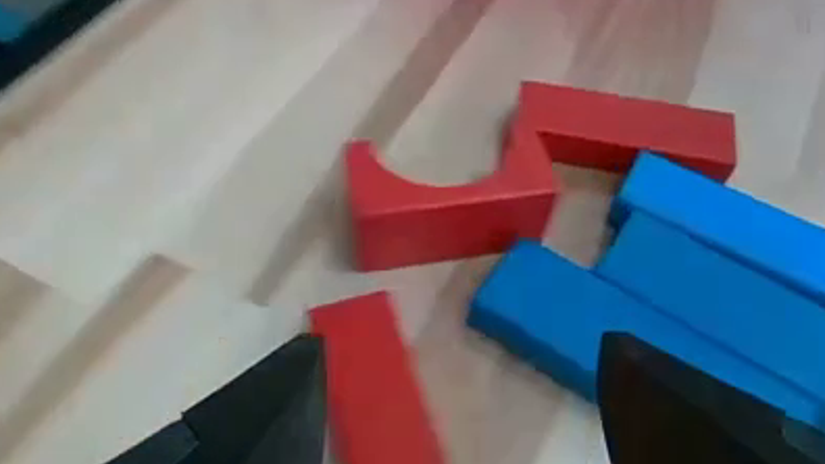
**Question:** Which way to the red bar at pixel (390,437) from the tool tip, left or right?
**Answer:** left

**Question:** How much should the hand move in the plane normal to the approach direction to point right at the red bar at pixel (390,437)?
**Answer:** 1.3 centimetres left, 4.6 centimetres down

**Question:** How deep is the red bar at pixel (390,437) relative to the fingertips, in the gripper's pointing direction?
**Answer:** 4.4 centimetres

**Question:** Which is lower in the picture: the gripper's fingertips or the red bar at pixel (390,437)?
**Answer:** the red bar at pixel (390,437)

